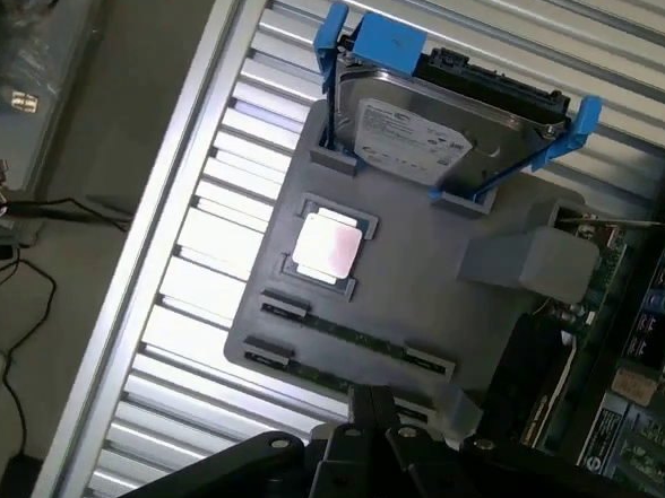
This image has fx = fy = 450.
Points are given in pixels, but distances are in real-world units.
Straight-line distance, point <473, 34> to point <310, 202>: 7.2 inches.
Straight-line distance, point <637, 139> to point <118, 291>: 16.2 inches.
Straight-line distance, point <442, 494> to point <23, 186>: 48.6 inches.
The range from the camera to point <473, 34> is 13.5 inches.
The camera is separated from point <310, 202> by 12.7 inches.
